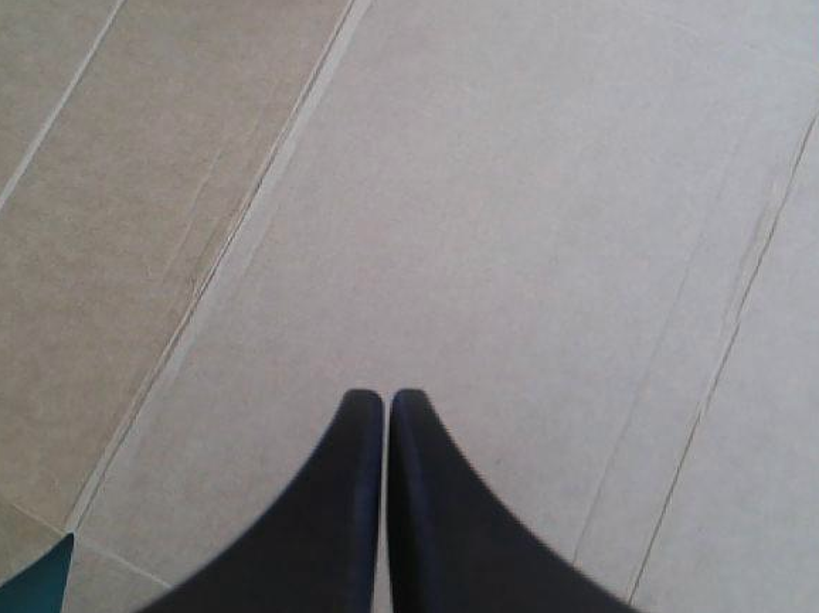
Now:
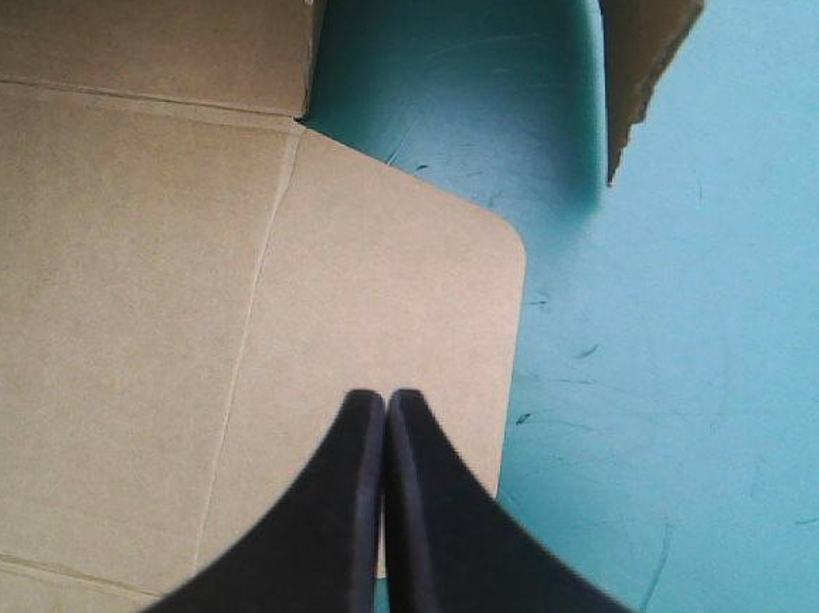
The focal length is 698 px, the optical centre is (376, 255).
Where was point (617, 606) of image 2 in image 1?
on the gripper
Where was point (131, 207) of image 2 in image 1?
[280, 296]
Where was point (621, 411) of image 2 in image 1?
out of view
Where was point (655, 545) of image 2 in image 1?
out of view
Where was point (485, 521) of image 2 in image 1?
on the gripper
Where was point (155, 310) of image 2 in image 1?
[276, 414]
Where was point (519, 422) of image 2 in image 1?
out of view
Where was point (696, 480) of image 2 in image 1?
out of view
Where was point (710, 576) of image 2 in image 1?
out of view
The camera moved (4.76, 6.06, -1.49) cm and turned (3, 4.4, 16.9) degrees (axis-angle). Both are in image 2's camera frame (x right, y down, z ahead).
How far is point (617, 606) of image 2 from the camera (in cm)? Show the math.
In image 1: it moves with the camera, so can't triangulate
Depth by eye ≈ 6.3 cm
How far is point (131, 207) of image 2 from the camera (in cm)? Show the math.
In image 1: (280, 296)
Lens distortion: small
With the camera's turn undone = (280, 296) rotated by (-3, -4.4, -16.9) degrees = (247, 368)
Disparity in y = 368 − 207 = 161 px
Pixels from centre = 368 − 255 = 113 px
Depth = (focal length × move down − pixels from centre × move ahead) ÷ disparity = (698 × 6.06 − 113 × (-1.49)) ÷ 161 = (4229.88 − (-168.37)) ÷ 161 = 4398.25 ÷ 161 = 27.3 cm
